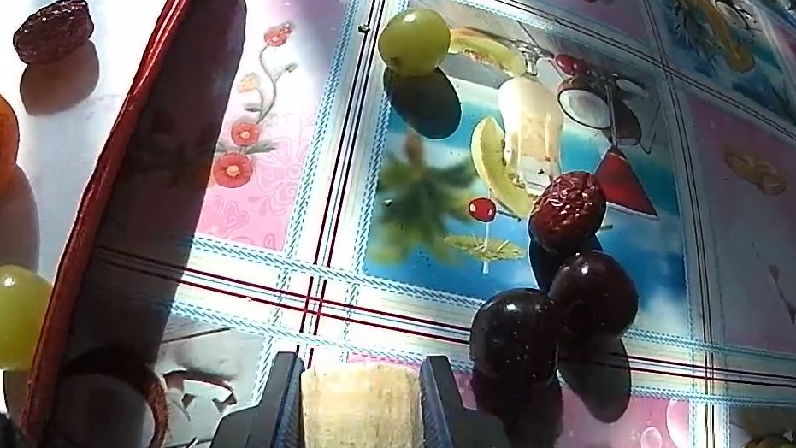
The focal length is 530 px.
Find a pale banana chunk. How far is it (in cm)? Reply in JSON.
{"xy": [360, 422], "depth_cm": 10.1}
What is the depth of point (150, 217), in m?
0.142
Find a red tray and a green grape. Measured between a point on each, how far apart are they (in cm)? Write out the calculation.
Red tray: at (114, 135), depth ≈ 11.8 cm
Green grape: at (414, 42), depth ≈ 16.7 cm
Offset in the image plane ≈ 8.7 cm
Depth offset = 16.7 − 11.8 = 4.9 cm
Distance = √(offset in the image plane² + depth offset²) = √(8.7² + 4.9²) = 10.0 cm
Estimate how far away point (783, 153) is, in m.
0.224
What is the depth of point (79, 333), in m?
0.124
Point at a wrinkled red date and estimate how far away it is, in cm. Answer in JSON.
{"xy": [569, 213], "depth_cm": 14.9}
